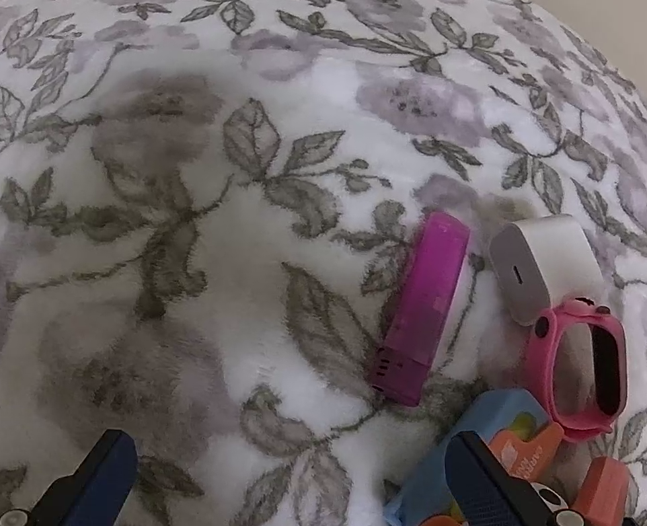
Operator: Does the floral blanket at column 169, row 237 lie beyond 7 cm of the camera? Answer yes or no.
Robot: Yes
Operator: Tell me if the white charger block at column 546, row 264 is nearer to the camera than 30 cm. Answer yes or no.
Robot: Yes
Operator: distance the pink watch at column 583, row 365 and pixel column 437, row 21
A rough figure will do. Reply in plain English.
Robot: The estimated distance from pixel column 437, row 21 to the pink watch at column 583, row 365 is 24 cm.
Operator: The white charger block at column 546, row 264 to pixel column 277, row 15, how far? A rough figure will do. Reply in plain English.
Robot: Straight-line distance, the white charger block at column 546, row 264 to pixel column 277, row 15: 21 cm.
